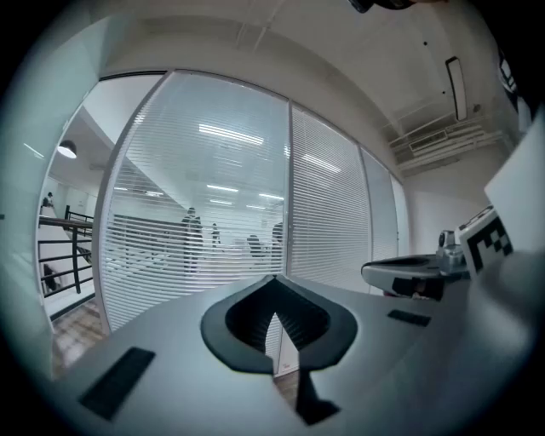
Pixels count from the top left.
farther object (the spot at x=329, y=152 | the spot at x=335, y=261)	the spot at x=329, y=152
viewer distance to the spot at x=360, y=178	1.157 m
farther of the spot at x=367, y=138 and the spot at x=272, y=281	the spot at x=367, y=138
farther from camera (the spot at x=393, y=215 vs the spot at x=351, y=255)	the spot at x=393, y=215
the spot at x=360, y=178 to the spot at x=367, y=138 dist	0.839 m
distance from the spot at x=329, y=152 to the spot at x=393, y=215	1.439 m
